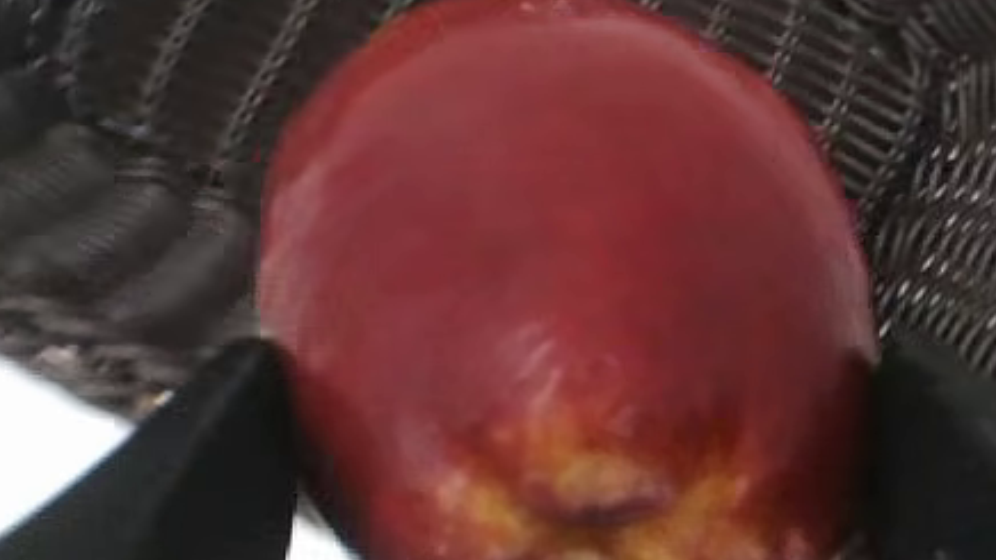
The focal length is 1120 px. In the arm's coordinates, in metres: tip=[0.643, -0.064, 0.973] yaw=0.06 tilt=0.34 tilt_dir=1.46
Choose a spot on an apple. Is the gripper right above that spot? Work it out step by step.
Apple: pixel (567, 305)
Spot straight below the gripper: (583, 429)
Error right in the image ≈ -0.003 m
Error up in the image ≈ 0.018 m
Image right, in the arm's axes = (cos(yaw), sin(yaw)) = (cos(0.06), sin(0.06)) = (0.998, 0.060)
Image up, in the arm's axes = (-sin(yaw), cos(yaw)) = (-0.060, 0.998)
Move = error right × image right + error up × image up = -0.003 × (0.998, 0.060) + 0.018 × (-0.060, 0.998) = (-0.004, 0.018) m
Target = tip + move = (0.643, -0.064) + (-0.004, 0.018) = (0.639, -0.046) m
Distance to move = √((-0.004)² + 0.018²) = 0.018 m
Lined up (within 0.02 m)? 0.018 < 0.02, so yes
